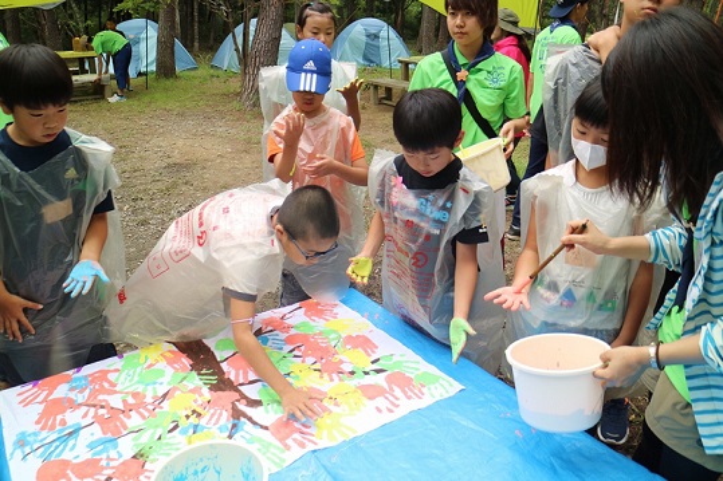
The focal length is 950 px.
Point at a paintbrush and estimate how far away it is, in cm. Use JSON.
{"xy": [550, 257], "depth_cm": 233.8}
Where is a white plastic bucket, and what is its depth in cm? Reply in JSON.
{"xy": [558, 381], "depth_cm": 212.6}
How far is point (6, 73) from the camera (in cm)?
251.1
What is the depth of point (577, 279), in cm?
259.9
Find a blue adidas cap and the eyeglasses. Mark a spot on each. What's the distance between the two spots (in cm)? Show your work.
Blue adidas cap: pixel (309, 67), depth ≈ 308.7 cm
Eyeglasses: pixel (315, 253), depth ≈ 261.4 cm
Gap across the image ≈ 59.8 cm
Depth gap = 308.7 - 261.4 = 47.3 cm
Straight-line distance = √(gap across the image² + depth gap²) = √(59.8² + 47.3²) = 76.2 cm
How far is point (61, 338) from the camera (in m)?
2.802
